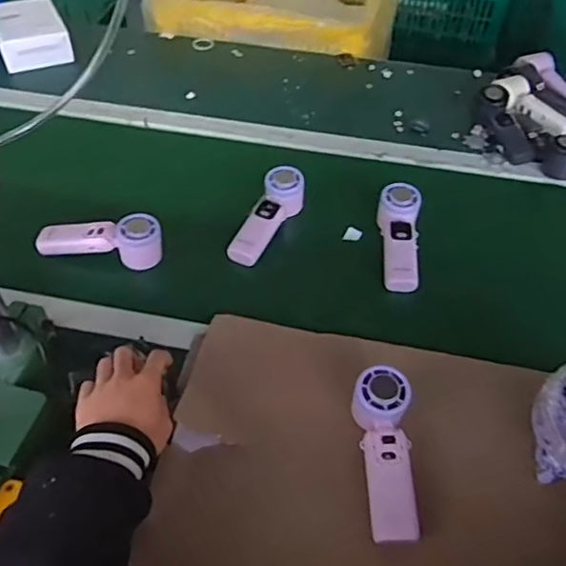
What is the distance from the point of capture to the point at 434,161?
938mm

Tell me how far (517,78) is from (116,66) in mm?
744

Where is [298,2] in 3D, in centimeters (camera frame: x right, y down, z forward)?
(4.6, -81.6, 166.5)

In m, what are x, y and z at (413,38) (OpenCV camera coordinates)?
(0.398, -0.748, 1.753)

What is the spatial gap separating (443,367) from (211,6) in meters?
0.864

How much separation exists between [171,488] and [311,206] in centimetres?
48.4

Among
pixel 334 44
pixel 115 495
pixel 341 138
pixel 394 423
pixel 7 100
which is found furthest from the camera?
pixel 334 44

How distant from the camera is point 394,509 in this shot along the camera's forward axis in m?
0.535

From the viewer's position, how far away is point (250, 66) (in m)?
1.124

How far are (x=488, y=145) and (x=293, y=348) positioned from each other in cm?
55.3

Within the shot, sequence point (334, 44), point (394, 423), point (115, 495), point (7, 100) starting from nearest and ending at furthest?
point (115, 495)
point (394, 423)
point (7, 100)
point (334, 44)

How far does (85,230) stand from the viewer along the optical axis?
0.762 m

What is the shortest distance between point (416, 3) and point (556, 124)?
0.920 metres

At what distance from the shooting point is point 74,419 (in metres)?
0.547

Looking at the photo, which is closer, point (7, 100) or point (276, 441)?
point (276, 441)

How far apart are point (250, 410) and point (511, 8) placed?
1578 millimetres

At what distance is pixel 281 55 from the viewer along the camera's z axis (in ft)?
3.811

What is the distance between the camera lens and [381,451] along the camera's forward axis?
0.561 m

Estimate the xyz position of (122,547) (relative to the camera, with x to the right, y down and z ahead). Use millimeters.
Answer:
(-131, 216, 467)

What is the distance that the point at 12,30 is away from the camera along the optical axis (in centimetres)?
107.1

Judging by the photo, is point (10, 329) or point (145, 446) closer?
point (145, 446)

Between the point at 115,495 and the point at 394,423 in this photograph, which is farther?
the point at 394,423

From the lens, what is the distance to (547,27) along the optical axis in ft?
5.417
